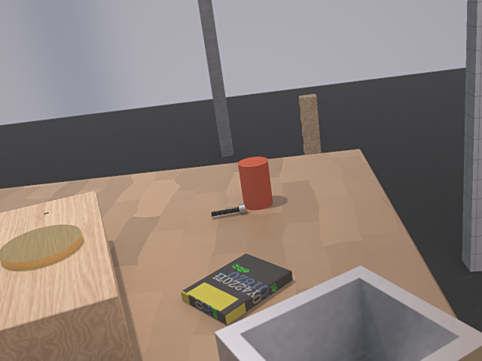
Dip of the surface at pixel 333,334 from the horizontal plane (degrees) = 90 deg
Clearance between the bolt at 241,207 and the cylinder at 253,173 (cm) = 0.4 centimetres
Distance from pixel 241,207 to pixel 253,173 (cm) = 3.4 centimetres
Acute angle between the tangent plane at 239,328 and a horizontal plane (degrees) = 0 deg
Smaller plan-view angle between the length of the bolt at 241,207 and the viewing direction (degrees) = 86 deg
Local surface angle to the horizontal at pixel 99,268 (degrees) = 0 deg
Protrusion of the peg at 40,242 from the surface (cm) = 0.6 centimetres
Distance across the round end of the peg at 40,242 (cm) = 5.3 centimetres
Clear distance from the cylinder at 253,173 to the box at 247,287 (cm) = 9.8 centimetres
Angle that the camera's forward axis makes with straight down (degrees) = 70 deg
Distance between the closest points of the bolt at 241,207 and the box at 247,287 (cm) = 8.9 centimetres
